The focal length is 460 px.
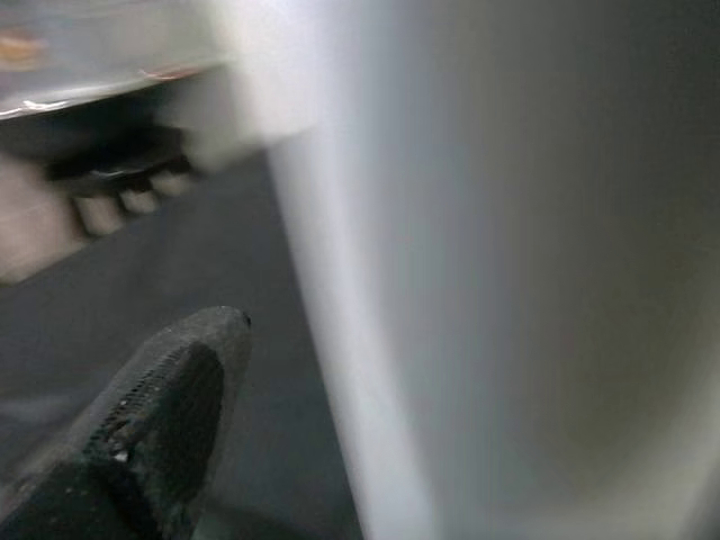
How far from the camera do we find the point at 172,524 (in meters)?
0.064

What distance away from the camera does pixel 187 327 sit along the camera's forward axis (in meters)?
0.086

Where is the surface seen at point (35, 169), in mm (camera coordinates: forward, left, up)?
(811, 582, 170)

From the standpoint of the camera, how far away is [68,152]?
82.9cm

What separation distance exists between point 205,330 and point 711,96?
10.4cm

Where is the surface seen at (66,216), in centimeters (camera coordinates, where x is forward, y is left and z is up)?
(83.9, 54.3, 8.8)

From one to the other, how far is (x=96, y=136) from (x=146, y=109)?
106 mm

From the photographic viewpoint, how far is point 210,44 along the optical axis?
0.865 meters

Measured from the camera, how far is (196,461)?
7.1cm

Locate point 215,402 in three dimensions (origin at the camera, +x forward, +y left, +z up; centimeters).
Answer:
(7.6, 2.4, -2.3)

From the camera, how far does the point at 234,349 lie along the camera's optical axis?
0.278ft

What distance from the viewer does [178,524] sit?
0.065 meters

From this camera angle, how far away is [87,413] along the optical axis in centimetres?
6.7

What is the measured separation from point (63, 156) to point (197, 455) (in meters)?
0.944

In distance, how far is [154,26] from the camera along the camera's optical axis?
84.8 cm
